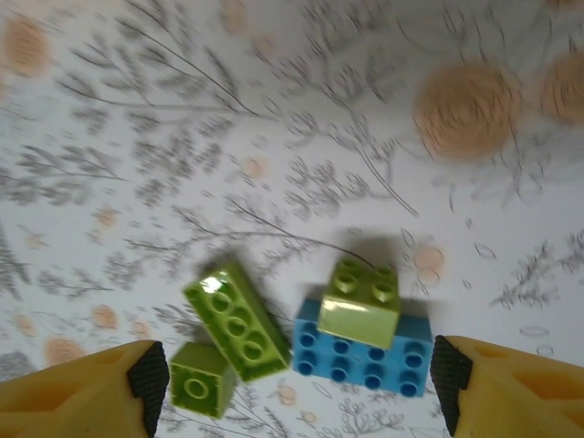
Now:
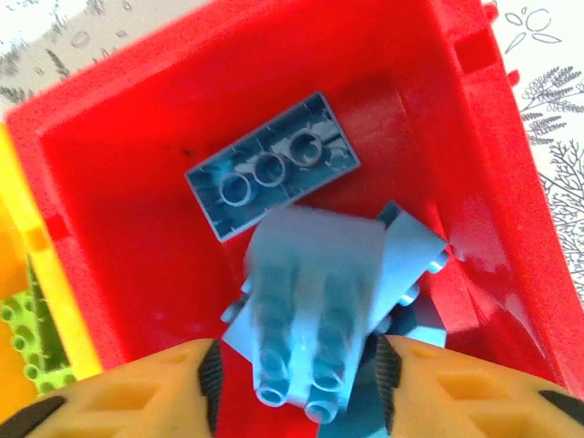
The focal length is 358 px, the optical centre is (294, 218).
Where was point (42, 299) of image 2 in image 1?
out of view
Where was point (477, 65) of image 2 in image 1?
out of view
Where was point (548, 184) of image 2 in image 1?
out of view
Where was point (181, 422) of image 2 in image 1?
on the gripper
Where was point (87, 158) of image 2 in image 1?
out of view
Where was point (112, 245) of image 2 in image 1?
out of view
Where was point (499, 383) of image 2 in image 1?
on the gripper
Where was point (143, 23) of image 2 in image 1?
out of view
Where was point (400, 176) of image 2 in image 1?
out of view
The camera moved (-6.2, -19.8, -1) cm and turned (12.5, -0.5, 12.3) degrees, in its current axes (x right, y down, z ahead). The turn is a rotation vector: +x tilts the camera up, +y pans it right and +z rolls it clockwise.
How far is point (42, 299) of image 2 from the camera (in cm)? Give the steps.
In image 1: out of view, so can't triangulate
Estimated depth ≈ 15.6 cm
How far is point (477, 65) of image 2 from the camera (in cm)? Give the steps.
In image 1: out of view, so can't triangulate
Estimated depth ≈ 7.3 cm
